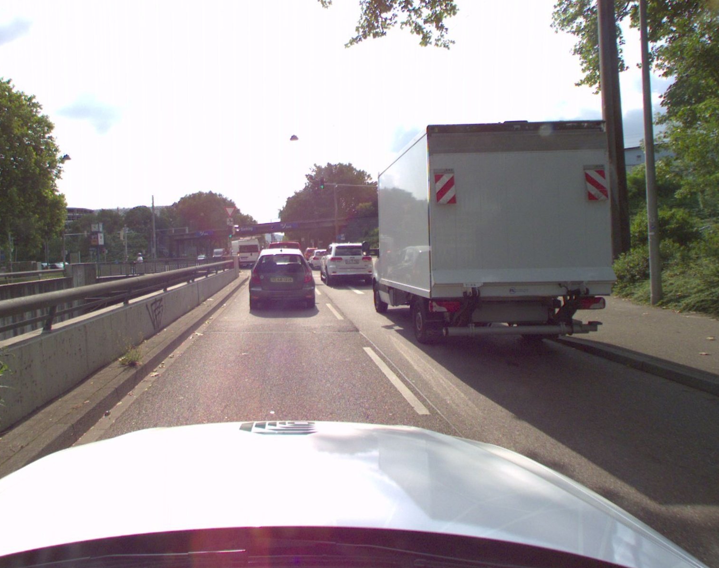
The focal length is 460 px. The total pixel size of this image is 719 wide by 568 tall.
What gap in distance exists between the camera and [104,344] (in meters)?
5.35

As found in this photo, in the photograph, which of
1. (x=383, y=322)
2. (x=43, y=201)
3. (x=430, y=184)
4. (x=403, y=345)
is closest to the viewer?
(x=430, y=184)

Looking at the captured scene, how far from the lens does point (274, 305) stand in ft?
41.6

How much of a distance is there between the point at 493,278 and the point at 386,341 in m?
2.01

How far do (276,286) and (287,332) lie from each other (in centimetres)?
365

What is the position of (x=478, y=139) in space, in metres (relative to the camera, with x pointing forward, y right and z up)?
(6.87, 1.61, 2.03)

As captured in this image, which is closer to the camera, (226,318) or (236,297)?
(226,318)

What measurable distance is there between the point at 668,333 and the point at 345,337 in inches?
185

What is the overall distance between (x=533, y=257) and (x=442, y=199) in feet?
4.94

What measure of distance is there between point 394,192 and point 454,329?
2.47 meters

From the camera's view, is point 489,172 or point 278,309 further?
point 278,309

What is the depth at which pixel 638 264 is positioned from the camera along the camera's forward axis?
11.1 metres

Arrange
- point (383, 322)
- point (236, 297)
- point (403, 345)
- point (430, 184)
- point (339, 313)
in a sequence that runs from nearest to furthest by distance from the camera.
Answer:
point (430, 184), point (403, 345), point (383, 322), point (339, 313), point (236, 297)

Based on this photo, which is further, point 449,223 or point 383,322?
point 383,322

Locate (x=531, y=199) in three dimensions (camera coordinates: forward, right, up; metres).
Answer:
(7.00, 2.32, 1.20)

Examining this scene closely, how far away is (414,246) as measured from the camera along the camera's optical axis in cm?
711

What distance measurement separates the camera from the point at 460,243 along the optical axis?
6876 mm

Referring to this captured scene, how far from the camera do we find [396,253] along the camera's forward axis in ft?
27.2

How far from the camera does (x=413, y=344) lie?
773cm

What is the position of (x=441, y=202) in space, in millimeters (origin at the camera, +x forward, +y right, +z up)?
(6864, 1099, 1149)

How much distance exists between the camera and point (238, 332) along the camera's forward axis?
8484 mm

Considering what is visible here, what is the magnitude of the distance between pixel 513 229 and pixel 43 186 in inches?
1485

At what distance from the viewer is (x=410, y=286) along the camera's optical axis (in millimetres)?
7456
